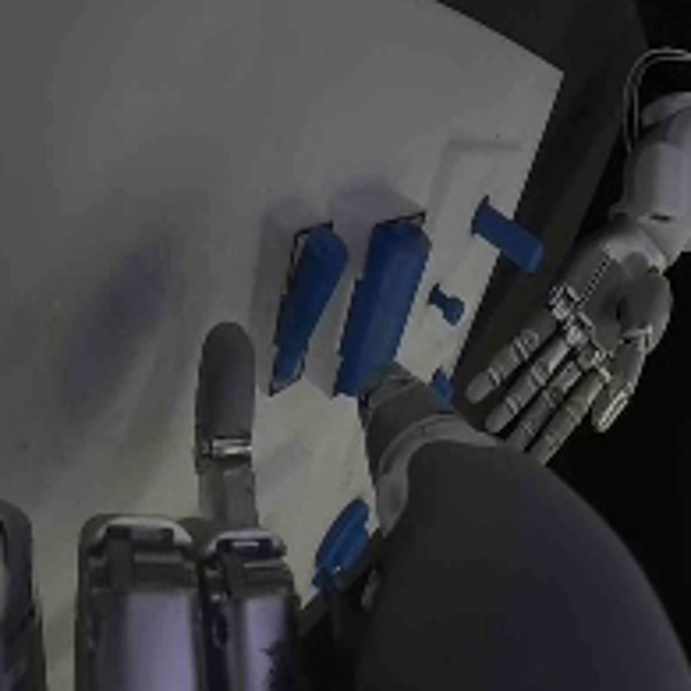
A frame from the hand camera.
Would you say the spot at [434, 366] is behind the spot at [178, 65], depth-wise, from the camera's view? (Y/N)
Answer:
Y
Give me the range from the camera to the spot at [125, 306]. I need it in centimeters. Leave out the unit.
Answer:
12.8
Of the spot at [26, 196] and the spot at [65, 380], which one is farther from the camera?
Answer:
spot at [65, 380]
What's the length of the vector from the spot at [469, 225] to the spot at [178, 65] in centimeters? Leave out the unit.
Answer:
23.5
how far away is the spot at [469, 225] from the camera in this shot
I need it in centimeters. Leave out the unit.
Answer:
31.2
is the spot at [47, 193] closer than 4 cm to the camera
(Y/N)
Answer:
N
